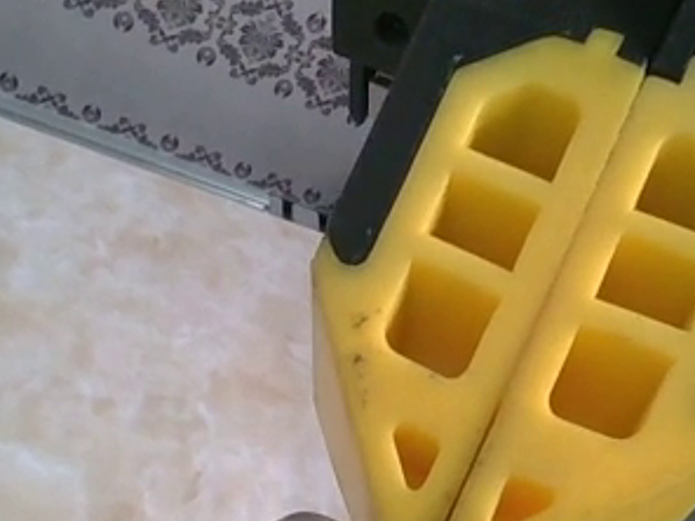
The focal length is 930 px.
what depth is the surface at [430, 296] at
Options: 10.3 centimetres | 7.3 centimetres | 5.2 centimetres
10.3 centimetres
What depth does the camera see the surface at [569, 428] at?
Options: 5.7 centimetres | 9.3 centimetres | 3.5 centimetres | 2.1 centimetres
9.3 centimetres
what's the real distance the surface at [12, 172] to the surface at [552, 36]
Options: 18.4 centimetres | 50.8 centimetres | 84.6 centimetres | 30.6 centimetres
50.8 centimetres
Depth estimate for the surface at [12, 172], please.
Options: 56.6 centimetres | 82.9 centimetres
56.6 centimetres
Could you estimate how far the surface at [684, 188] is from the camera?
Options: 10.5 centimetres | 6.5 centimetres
10.5 centimetres
